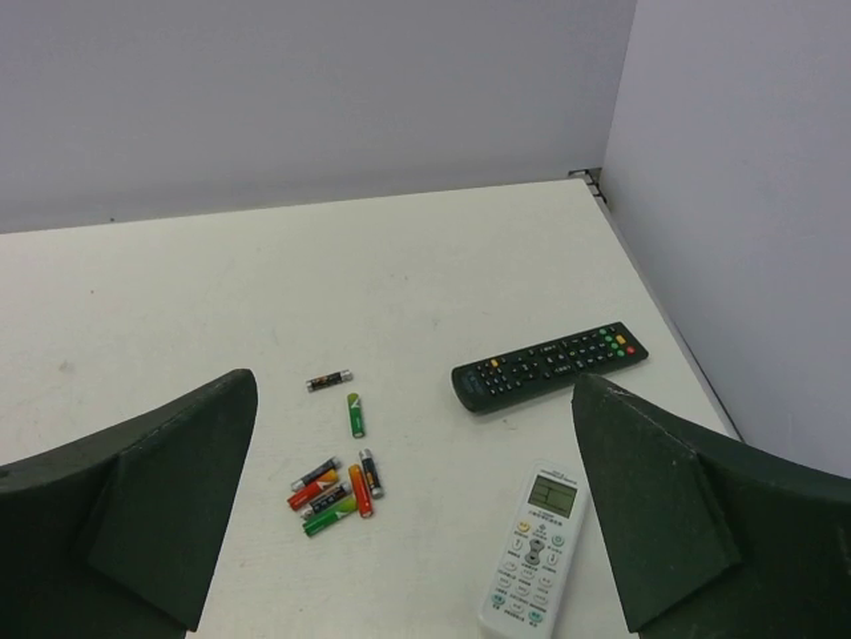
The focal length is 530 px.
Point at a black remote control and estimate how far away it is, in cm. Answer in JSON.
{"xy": [497, 382], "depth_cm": 45.6}
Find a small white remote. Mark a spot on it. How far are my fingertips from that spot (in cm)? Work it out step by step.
Where the fingertips would meet: pixel (412, 383), depth ≈ 14.9 cm
Small white remote: pixel (521, 602), depth ≈ 33.5 cm
Forward = object depth - fingertip depth = 33.5 - 14.9 = 18.6 cm
Right of the fingertips ≈ 6.7 cm
Down from the fingertips ≈ 16.5 cm
Distance = sqrt(forward^2 + right^2 + down^2) = sqrt(18.6^2 + 6.7^2 + 16.5^2) = 25.8 cm
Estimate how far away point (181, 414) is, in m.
0.106
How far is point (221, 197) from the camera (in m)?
0.741
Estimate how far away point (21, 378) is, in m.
0.520
